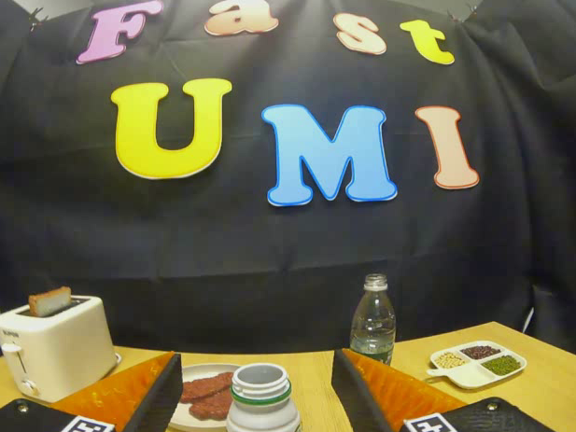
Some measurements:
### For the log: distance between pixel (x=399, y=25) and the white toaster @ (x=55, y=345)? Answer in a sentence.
My estimate is 1.414 metres.

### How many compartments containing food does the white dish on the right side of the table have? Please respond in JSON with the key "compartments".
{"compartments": 3}

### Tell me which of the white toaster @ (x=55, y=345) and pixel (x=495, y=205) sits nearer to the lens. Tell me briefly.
Closer: the white toaster @ (x=55, y=345)

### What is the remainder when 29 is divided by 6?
The remainder is 5.

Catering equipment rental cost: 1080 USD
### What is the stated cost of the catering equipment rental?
1080 USD

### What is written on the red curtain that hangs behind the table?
The curtain is black rather than red, and the letters on it read "Fast UMI".

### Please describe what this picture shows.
The picture shows a gripper facing a wooden table that holds a toaster, a plate of meat, bottles and a divided dish, with colourful letters on a dark backdrop behind it.

